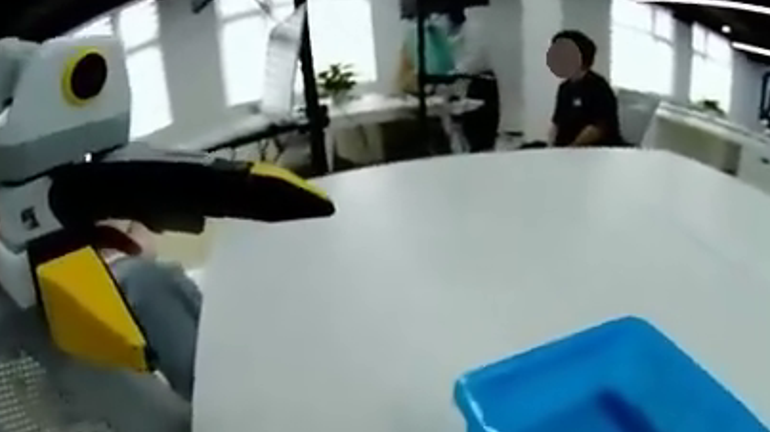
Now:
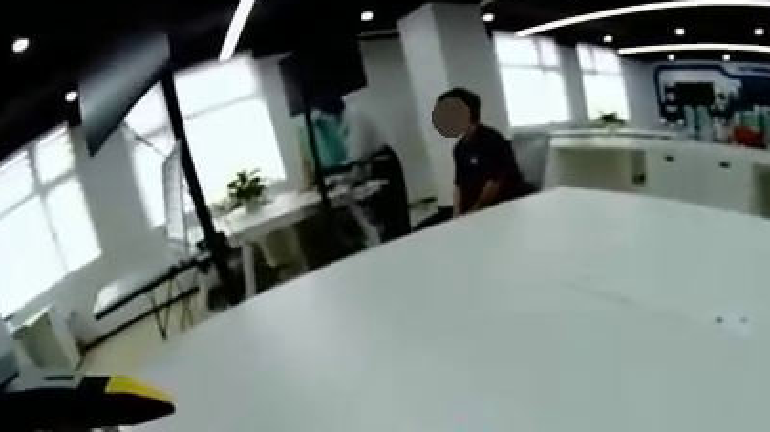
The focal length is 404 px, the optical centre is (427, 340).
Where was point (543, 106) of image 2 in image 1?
[648, 74]
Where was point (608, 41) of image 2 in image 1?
[726, 31]
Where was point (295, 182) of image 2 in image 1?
[385, 86]
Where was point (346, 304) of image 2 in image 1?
[459, 194]
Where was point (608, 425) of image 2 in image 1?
[728, 364]
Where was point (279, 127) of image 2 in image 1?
[381, 29]
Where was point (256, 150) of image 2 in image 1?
[353, 47]
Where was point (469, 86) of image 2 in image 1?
[585, 32]
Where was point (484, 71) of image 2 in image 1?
[597, 24]
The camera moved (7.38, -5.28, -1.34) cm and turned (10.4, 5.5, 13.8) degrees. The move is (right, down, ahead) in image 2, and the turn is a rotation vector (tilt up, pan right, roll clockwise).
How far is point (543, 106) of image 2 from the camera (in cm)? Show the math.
Match in image 1: (648, 74)
Lens distortion: too large to triangulate
Depth by eye ≈ 466.2 cm
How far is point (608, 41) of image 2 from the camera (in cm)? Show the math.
Match in image 1: (726, 31)
Lens distortion: too large to triangulate
Depth by eye ≈ 454.7 cm
